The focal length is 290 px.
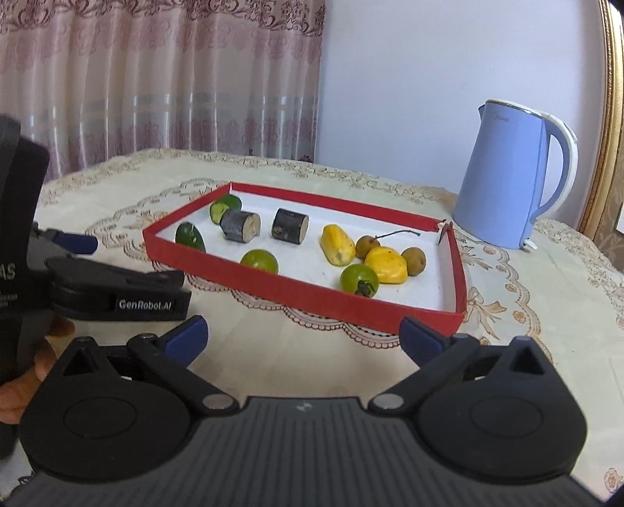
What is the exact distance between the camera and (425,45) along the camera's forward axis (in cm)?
89.3

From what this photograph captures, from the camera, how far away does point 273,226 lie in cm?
32.3

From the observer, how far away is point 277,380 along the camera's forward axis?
179mm

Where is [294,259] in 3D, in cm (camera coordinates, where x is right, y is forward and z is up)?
(-1.1, 30.8, -1.1)

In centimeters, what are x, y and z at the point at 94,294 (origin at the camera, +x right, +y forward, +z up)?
(-9.9, 11.0, -2.2)

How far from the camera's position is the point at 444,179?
109.3cm

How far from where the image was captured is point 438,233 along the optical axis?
1.158 ft

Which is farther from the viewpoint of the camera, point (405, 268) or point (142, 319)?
point (405, 268)

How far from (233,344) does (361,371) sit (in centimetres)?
9.5

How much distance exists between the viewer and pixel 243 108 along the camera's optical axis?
1092 millimetres

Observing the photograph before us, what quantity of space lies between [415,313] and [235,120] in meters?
1.115

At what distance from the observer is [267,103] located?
3.921ft

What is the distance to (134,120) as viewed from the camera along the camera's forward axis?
0.859 meters

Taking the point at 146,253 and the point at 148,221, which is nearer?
the point at 146,253

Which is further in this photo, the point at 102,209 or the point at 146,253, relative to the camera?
the point at 102,209

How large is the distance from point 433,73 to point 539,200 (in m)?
0.874

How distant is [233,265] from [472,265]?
29.1 centimetres

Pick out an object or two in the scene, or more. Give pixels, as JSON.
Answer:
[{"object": "dark stem", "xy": [364, 288]}]
